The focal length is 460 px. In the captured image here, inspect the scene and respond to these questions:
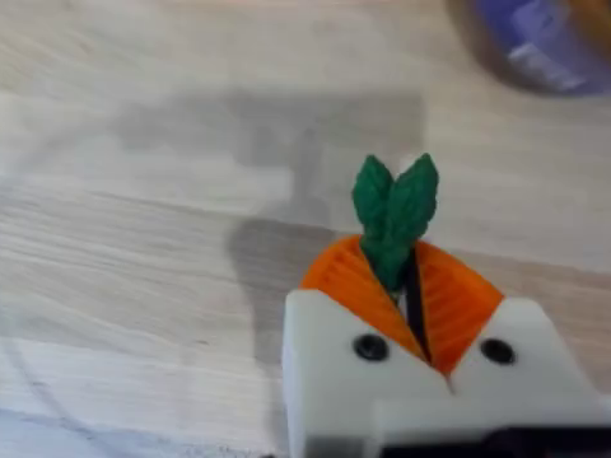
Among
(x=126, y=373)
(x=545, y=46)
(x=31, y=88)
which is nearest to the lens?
(x=545, y=46)

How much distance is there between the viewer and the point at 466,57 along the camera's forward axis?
255 millimetres

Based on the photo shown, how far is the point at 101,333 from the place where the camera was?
265 millimetres

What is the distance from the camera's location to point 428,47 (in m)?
0.25

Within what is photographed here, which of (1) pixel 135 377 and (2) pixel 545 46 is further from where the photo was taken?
(1) pixel 135 377

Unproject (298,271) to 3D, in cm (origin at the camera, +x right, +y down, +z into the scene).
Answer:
(-0.4, 2.5, 26.7)

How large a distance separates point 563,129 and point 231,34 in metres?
0.19

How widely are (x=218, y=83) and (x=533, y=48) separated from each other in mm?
151

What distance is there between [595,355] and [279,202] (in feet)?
0.68

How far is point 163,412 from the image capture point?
27.3 cm

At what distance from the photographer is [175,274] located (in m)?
0.26

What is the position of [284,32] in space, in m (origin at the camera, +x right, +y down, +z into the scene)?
(-0.011, -0.104, 0.247)

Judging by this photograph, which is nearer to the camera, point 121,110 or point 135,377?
point 121,110

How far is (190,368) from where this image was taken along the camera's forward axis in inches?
10.65

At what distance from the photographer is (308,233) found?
0.26m

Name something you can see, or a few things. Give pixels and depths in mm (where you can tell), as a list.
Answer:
- vegetable [392,219]
- pale wooden tabletop [99,202]: 255 mm

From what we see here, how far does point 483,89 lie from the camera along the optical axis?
0.848ft

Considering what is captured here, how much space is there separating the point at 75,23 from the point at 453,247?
0.24 m
